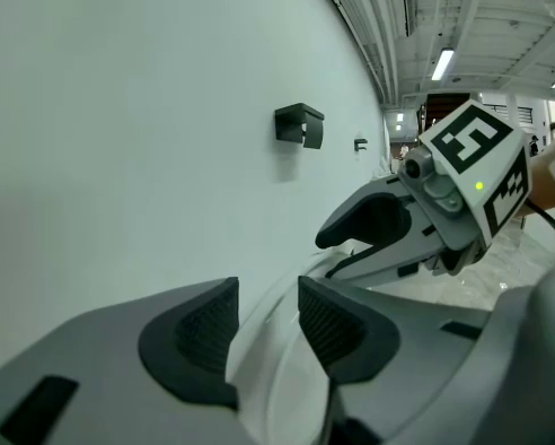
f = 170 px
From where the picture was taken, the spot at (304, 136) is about 0.499 meters away.
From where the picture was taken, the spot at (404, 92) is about 3.114 meters away.
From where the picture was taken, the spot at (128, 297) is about 0.260 meters away.
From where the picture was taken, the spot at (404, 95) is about 3.184 meters away.
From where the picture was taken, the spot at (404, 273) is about 0.123 meters away.
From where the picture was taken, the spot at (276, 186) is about 0.570 meters away.
